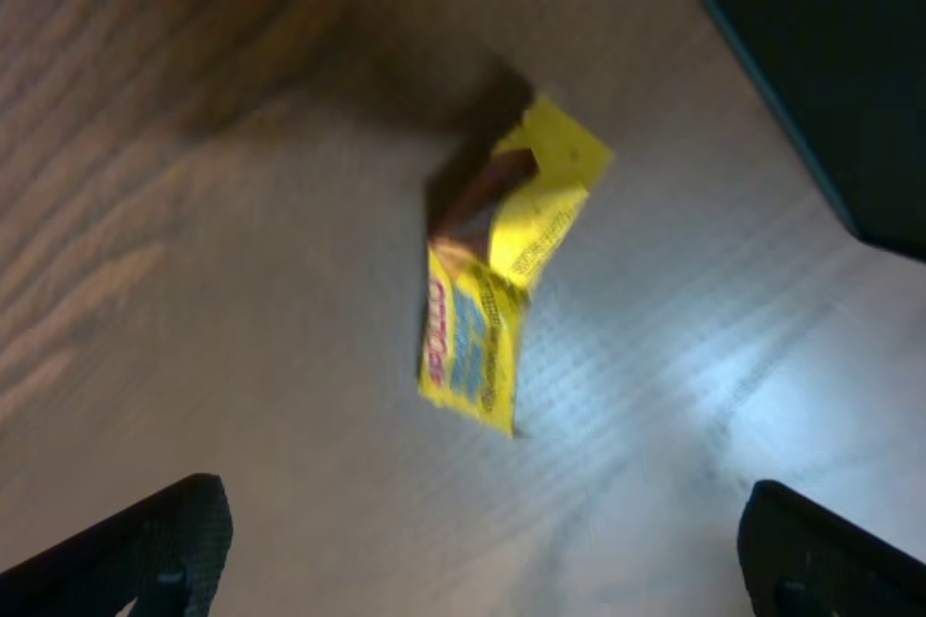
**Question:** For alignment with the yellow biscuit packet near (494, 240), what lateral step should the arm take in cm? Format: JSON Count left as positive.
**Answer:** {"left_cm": -0.4}

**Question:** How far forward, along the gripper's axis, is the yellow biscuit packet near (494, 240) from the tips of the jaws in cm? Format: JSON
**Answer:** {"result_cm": 8.0}

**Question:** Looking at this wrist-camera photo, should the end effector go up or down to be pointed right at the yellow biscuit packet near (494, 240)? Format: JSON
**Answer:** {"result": "up"}

